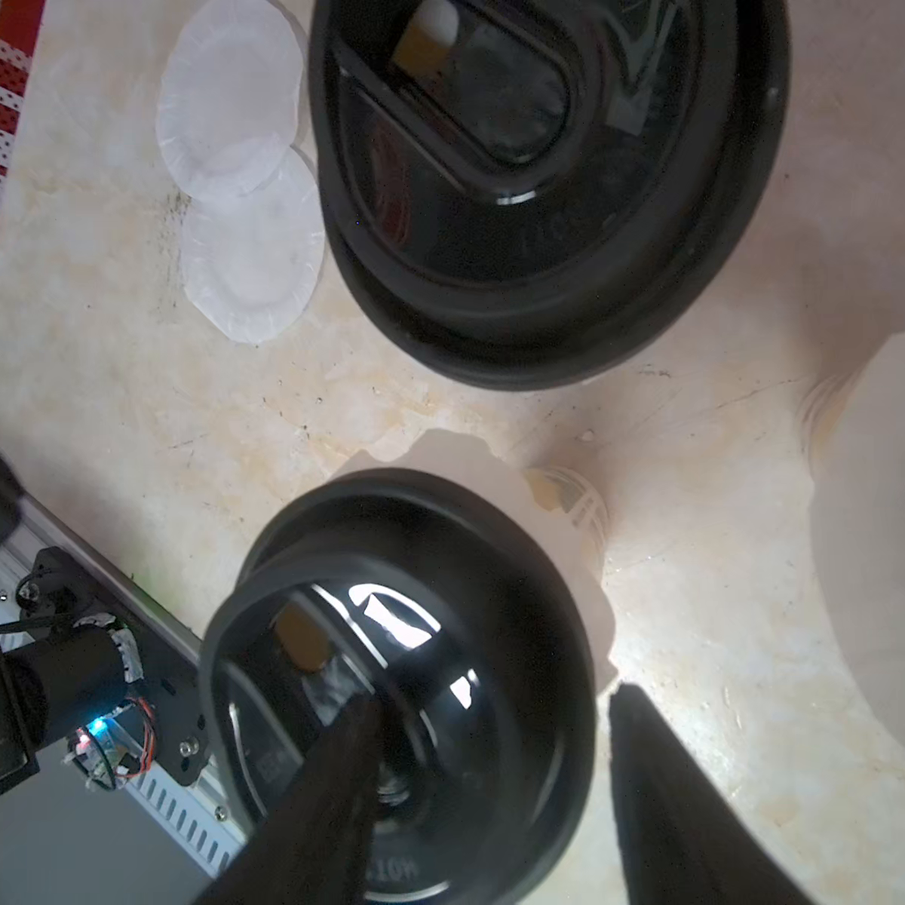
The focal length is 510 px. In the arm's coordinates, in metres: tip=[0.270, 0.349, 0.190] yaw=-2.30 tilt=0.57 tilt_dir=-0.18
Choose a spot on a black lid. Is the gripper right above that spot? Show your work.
Black lid: at (543, 183)
Spot straight below the gripper: (493, 733)
Gap right in the image ≈ 0.011 m
Gap up in the image ≈ 0.091 m
Image right, in the arm's axes = (cos(yaw), sin(yaw)) = (cos(-2.30), sin(-2.30)) = (-0.666, -0.746)
Image up, in the arm's axes = (-sin(yaw), cos(yaw)) = (0.746, -0.666)
Move = gap right × image right + gap up × image up = 0.011 × (-0.666, -0.746) + 0.091 × (0.746, -0.666) = (0.061, -0.069) m
Target = tip + move = (0.270, 0.349) + (0.061, -0.069) = (0.331, 0.280) m
Length of the move = √(0.061² + (-0.069)²) = 0.092 m
Lined up (within 0.02 m)? 0.092 ≥ 0.02, so no
